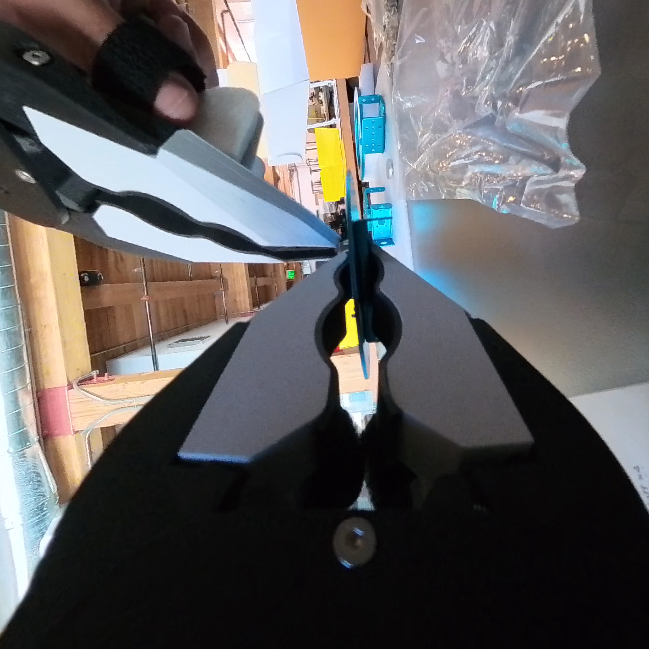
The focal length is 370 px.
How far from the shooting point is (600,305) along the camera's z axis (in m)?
0.093

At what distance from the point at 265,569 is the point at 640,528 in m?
0.054

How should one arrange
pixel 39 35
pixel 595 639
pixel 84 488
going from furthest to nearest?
pixel 39 35
pixel 84 488
pixel 595 639

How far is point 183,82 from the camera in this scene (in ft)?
0.395

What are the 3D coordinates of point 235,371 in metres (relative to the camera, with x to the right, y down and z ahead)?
(-0.018, 0.009, 0.085)

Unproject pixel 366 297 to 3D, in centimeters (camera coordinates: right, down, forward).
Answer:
(1.5, -1.1, 12.3)

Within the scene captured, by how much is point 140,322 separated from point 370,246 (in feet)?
17.738

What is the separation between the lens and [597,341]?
9.7cm

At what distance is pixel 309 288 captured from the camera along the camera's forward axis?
4.28 inches

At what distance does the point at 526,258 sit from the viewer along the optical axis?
128mm

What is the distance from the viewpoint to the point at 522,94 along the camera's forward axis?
112 mm

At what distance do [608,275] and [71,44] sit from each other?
180 millimetres

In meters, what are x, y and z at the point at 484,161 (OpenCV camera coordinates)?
(0.071, -0.073, 0.147)

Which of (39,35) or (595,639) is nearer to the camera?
(595,639)

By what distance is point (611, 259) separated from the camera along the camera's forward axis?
86mm

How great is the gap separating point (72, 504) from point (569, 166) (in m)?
0.133

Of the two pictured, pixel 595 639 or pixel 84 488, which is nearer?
pixel 595 639

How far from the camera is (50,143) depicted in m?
0.124

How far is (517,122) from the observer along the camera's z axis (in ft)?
0.385

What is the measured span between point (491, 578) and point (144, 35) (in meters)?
0.163

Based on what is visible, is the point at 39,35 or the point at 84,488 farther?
the point at 39,35

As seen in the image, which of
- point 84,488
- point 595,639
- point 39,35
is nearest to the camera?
point 595,639

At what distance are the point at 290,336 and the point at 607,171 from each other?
0.090 meters
